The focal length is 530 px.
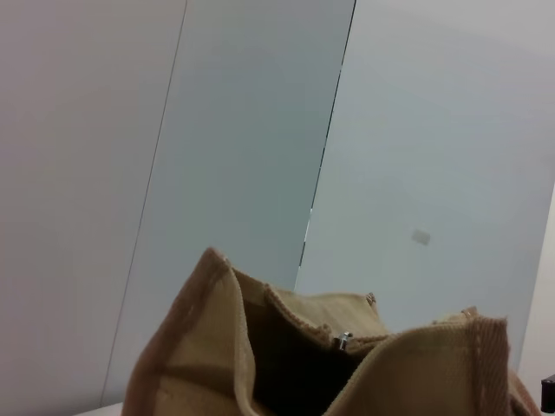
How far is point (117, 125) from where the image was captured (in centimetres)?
54.5

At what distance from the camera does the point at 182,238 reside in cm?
65.9

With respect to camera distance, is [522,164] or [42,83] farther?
[522,164]

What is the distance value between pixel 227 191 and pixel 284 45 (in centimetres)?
22.8

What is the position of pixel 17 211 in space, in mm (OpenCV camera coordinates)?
(-224, 1, 471)

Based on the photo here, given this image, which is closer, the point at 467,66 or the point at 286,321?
the point at 286,321

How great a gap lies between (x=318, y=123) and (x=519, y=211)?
0.35 m

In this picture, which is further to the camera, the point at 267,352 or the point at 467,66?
the point at 467,66

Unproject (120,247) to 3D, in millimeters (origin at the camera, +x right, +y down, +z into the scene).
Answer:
(-165, 40, 576)

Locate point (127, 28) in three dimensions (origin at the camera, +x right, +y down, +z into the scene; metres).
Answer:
(-0.143, -0.181, 0.529)

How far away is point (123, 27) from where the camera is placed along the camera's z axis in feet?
1.72

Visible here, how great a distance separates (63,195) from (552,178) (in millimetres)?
710

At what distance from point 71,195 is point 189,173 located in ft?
0.54

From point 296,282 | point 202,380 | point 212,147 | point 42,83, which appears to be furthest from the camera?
point 296,282

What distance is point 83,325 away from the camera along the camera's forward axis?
55.6 cm

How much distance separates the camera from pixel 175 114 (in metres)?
0.61

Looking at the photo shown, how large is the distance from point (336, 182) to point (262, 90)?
24.3 cm

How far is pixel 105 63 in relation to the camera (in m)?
0.52

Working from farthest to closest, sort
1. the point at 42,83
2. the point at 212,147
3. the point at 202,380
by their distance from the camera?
the point at 212,147, the point at 42,83, the point at 202,380

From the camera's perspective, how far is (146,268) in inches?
24.23

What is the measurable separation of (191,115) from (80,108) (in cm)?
15.4

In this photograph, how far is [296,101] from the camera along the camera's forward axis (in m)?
0.82

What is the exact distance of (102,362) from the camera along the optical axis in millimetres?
588
